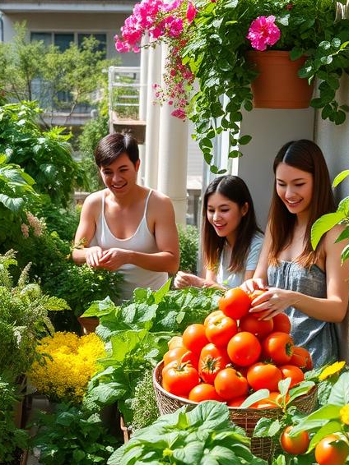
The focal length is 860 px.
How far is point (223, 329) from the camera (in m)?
2.379
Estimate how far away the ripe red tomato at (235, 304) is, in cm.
238.5
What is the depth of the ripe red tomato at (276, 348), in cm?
230.1
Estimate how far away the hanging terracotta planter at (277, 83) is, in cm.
345.5
